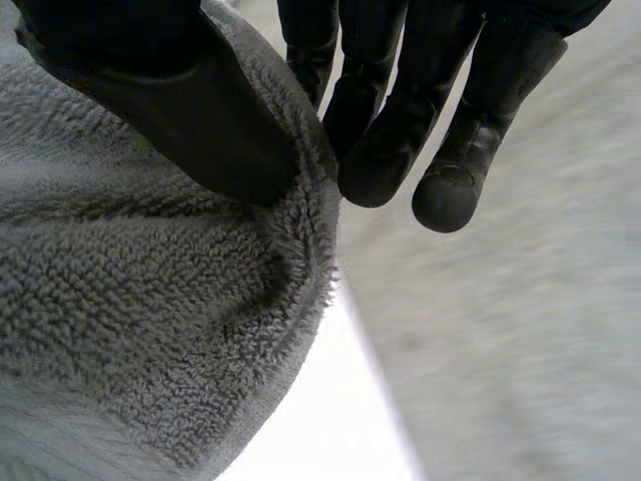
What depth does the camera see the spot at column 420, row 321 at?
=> 56.9 centimetres
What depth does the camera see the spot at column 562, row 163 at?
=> 48.8 centimetres
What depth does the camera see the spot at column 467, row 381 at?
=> 52.7 centimetres
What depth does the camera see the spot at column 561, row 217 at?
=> 48.4 centimetres
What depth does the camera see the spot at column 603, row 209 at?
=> 46.1 centimetres
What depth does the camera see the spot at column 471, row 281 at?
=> 53.6 centimetres
